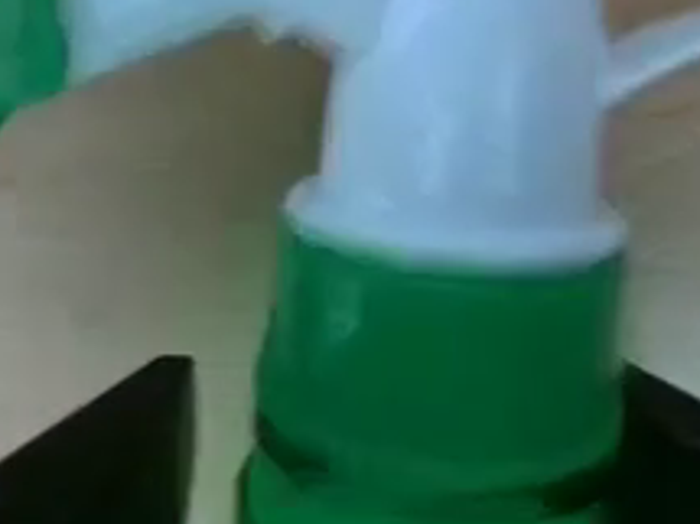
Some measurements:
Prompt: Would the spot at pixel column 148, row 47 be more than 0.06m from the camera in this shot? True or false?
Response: true

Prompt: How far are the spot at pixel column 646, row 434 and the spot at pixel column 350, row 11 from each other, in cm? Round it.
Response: approx. 4cm

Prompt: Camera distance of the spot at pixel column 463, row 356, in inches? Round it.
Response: approx. 3in

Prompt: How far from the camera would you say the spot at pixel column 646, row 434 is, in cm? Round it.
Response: approx. 9cm

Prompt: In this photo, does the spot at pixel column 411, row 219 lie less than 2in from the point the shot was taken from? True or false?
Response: false

